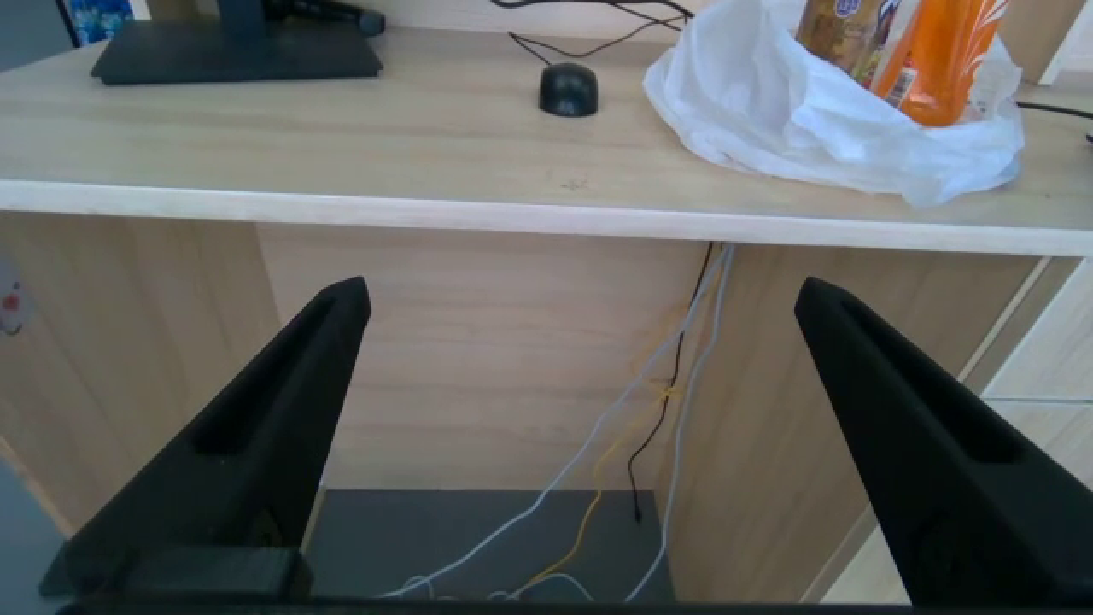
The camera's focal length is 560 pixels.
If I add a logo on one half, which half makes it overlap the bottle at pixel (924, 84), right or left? right
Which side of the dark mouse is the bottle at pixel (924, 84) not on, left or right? left
